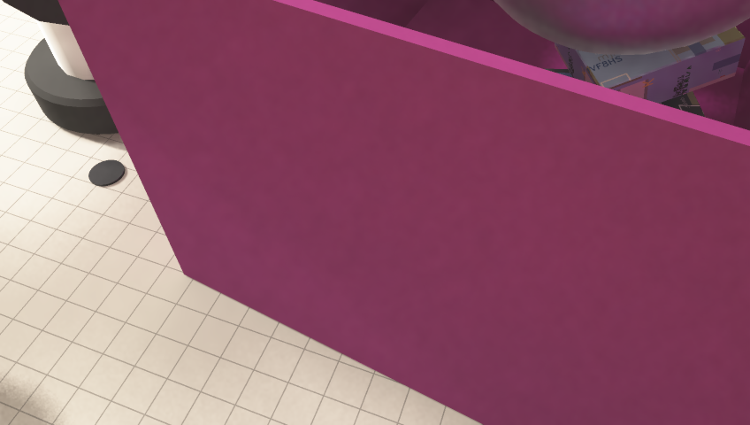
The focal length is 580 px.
Of the spot at pixel (100, 373) and the coin at (106, 173), which is a longer way from the camera?
coin at (106, 173)
how far between the spot at pixel (646, 58) and the coin at (106, 173)
I need it in m. Digits only.
0.37
If I'm looking through this camera, how far away is the spot at pixel (618, 363) in m? Digits only.
0.21
How far off is the spot at pixel (646, 58) from whoever took this picture in m? Digits only.
0.33
the spot at pixel (579, 295) or the spot at pixel (61, 192) nearer to camera
spot at pixel (579, 295)
